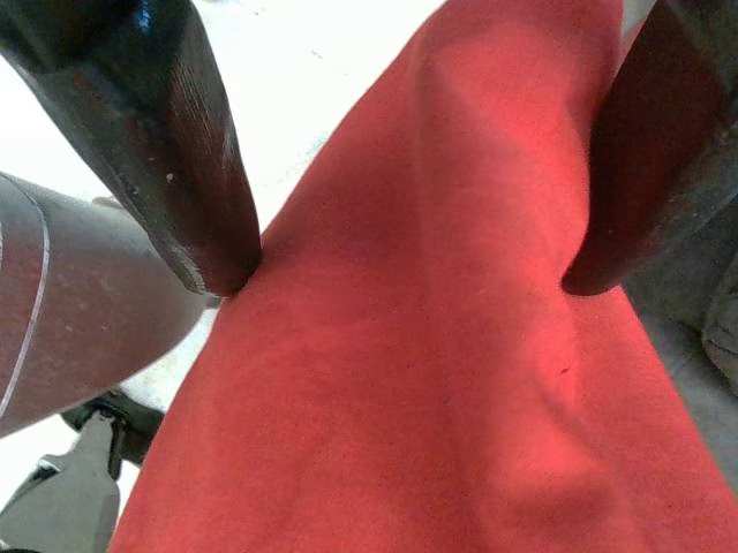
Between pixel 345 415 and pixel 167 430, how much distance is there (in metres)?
0.044

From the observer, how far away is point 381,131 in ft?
0.313

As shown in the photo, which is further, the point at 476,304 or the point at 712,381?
the point at 712,381

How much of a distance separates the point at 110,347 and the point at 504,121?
0.531ft

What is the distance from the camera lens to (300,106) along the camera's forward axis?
25.35 inches

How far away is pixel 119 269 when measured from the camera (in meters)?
0.170

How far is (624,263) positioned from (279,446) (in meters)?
0.065

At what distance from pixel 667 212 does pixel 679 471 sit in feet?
0.150

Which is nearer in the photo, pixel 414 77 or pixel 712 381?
pixel 414 77

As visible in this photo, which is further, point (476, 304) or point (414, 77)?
point (414, 77)

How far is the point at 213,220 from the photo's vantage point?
6.9 cm

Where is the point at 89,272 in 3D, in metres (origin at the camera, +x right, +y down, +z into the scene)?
(-0.097, -0.004, 0.155)

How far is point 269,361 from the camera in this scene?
0.269 ft

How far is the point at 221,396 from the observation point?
85 millimetres

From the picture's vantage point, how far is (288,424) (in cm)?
7.8

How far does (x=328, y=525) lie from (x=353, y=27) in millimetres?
721

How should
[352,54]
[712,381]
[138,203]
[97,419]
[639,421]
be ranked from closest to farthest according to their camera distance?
[138,203] < [639,421] < [712,381] < [97,419] < [352,54]

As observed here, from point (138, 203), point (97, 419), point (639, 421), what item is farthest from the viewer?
point (97, 419)

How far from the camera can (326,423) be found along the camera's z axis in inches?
3.07

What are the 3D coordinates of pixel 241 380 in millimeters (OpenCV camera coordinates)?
(-24, 18, 83)

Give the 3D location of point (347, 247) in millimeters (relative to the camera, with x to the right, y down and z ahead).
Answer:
(-4, -7, 87)

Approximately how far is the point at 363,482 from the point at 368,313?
0.092 feet

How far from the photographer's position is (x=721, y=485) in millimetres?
73
